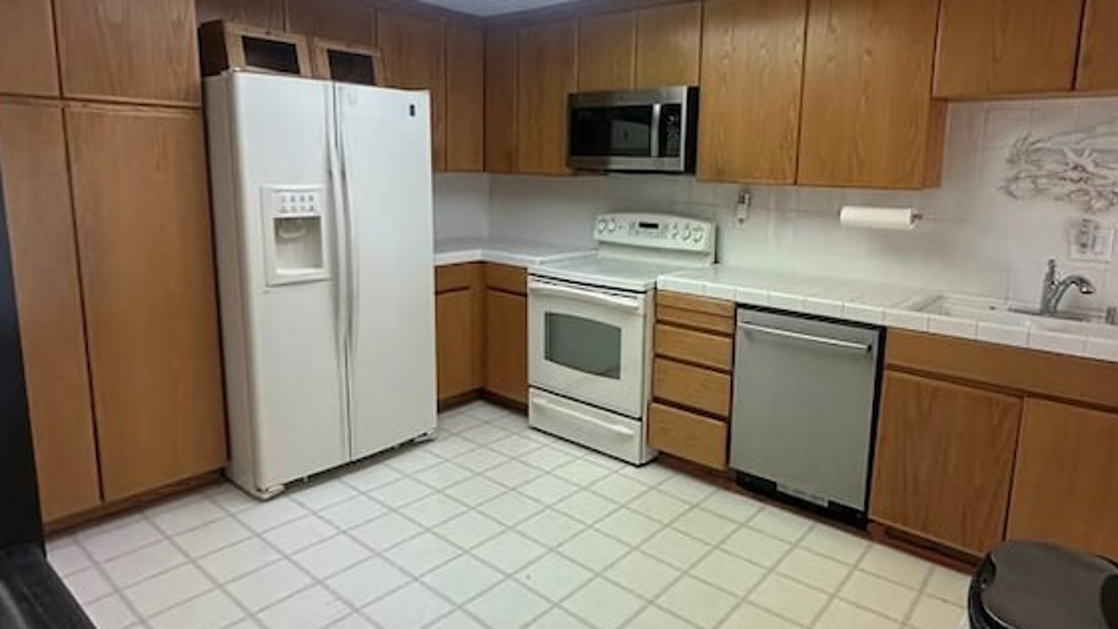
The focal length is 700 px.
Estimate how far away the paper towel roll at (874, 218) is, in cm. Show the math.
Edge pixels: (839, 217), (918, 220)
Real size ≈ 32.8 cm
Apparent size = √((918 - 839)² + (220 - 217)²) = 79 px
Depth = focal length × real size / apparent size = 700 × 32.8 / 79 = 290.6 cm
